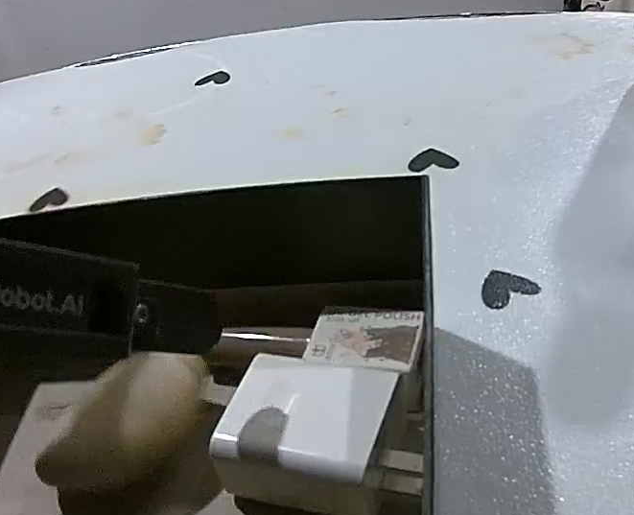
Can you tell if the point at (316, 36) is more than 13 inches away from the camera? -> yes
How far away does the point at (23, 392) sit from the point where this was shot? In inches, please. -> It's 11 inches away.
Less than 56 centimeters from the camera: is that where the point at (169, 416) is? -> yes
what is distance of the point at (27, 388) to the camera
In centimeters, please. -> About 28 centimeters from the camera.
